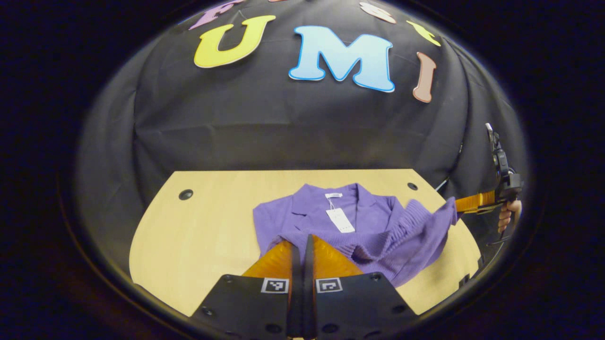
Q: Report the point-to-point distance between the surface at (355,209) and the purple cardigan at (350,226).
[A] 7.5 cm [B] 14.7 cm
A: A
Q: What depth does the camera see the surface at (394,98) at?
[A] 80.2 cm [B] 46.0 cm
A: B
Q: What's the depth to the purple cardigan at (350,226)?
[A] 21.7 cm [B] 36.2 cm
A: B
